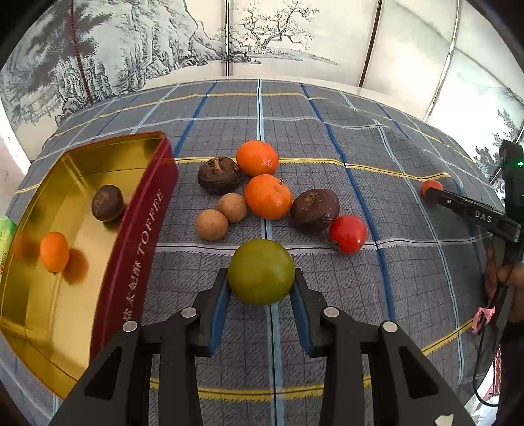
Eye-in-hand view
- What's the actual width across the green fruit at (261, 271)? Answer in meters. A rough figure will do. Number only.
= 0.03
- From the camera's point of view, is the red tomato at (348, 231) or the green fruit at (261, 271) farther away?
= red tomato
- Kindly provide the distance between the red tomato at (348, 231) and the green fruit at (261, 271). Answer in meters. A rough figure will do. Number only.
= 0.08
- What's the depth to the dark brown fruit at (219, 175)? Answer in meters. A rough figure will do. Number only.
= 0.17
